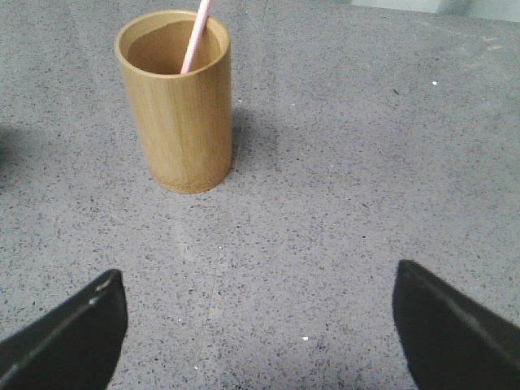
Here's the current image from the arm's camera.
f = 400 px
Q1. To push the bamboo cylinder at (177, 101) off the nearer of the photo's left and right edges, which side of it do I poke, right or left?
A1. right

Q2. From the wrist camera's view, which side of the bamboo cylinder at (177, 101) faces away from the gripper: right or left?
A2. left

